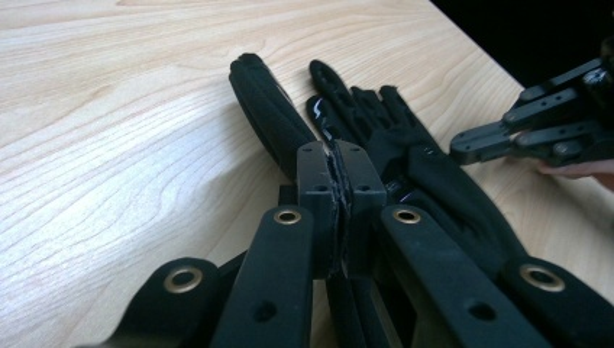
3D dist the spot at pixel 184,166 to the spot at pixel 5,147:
77 millimetres
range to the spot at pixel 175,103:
189 millimetres
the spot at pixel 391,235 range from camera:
69 millimetres
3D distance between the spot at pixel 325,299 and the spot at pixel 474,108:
272 millimetres
